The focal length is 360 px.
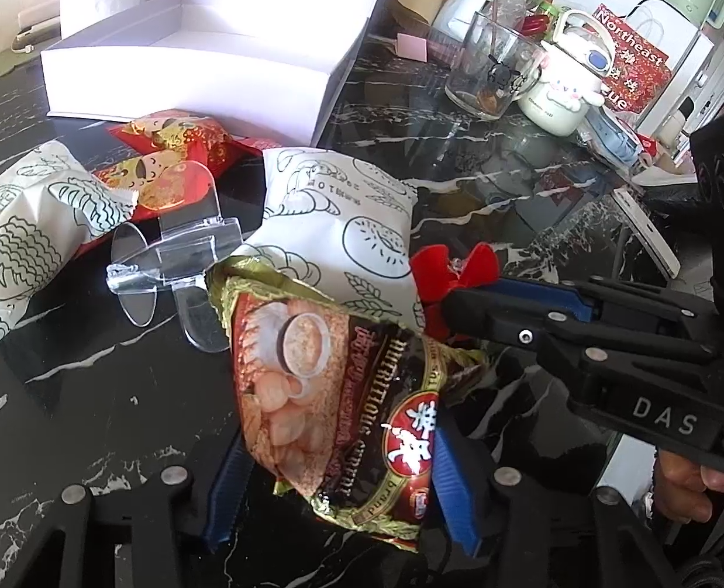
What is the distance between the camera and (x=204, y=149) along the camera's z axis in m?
0.16

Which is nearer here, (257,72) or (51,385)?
(51,385)

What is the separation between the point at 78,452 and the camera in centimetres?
9.1

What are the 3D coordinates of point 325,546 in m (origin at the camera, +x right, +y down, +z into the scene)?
(-0.012, 0.089, 0.104)

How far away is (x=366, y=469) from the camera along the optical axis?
0.09m

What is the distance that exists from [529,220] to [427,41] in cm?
35.6

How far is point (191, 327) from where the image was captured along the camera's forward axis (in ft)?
0.43

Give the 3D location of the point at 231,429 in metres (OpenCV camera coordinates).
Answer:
(-0.035, 0.037, 0.088)

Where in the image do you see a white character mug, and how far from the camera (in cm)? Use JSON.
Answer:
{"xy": [564, 92], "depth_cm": 34.6}

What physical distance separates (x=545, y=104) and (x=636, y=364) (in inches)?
17.24

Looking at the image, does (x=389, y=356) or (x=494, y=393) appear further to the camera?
(x=494, y=393)

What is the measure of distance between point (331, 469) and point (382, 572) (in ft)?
0.20

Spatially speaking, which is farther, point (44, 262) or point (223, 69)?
point (223, 69)

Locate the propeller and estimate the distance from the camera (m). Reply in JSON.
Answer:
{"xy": [447, 268], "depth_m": 0.153}

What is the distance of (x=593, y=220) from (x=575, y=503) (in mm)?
339

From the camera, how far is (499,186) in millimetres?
272

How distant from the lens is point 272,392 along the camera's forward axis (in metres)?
0.09

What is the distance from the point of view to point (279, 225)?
4.62 inches

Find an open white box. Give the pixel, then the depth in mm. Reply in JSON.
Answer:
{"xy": [190, 70], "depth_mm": 165}

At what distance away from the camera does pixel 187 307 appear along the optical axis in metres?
0.13

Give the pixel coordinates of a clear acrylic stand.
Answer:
(171, 262)
